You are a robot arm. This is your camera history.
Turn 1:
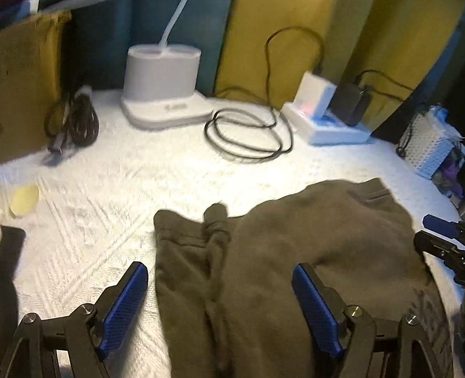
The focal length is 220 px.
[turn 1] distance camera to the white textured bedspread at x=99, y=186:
5.7 inches
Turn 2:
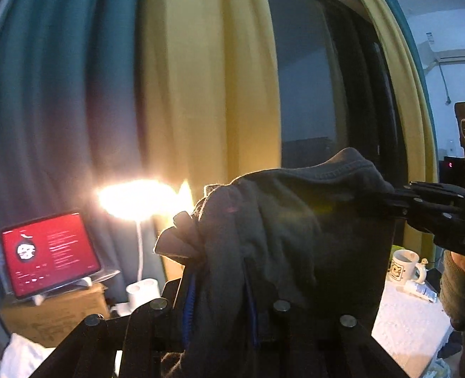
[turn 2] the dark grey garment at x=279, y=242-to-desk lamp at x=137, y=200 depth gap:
12.2 inches
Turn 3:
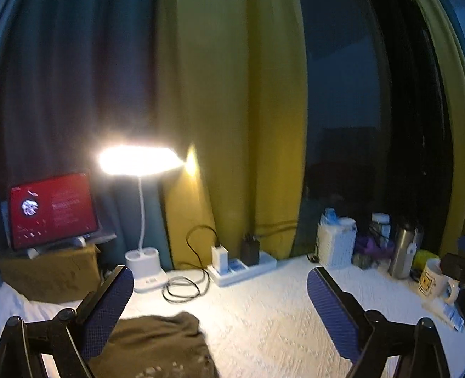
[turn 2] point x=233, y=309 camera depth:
3.3 inches
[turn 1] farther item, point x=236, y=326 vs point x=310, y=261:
point x=310, y=261
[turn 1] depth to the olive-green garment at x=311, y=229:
5.6 inches
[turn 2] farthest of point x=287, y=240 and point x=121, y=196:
point x=121, y=196
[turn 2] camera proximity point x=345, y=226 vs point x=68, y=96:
point x=345, y=226
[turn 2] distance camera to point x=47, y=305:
10.8 inches
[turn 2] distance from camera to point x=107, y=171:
17.1 inches
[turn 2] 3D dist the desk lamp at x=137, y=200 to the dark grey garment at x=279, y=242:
15.1 inches
